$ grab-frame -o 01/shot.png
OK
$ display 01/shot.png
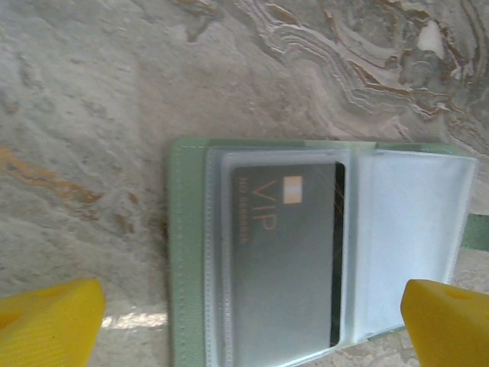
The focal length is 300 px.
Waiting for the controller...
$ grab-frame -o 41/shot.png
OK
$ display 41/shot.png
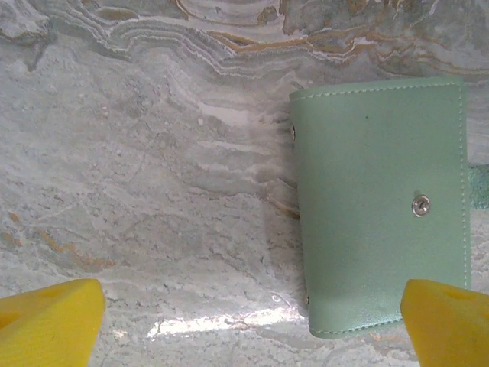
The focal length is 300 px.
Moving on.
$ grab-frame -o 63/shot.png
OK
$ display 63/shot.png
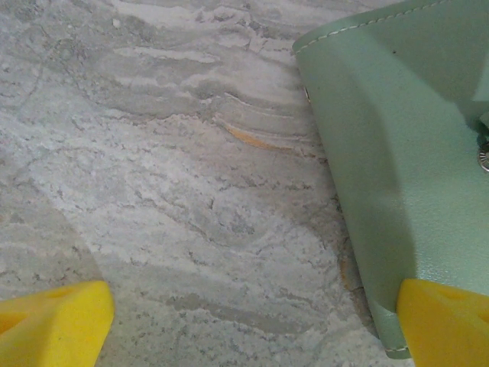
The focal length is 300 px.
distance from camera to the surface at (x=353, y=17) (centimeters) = 8.5
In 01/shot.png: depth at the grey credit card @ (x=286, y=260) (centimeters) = 12.6
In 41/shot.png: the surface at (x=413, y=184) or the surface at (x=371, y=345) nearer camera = surface at (x=413, y=184)
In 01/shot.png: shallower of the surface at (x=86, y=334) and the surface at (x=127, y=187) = surface at (x=86, y=334)
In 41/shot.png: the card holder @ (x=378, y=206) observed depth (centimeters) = 12.2
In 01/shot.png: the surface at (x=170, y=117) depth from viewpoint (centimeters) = 11.1
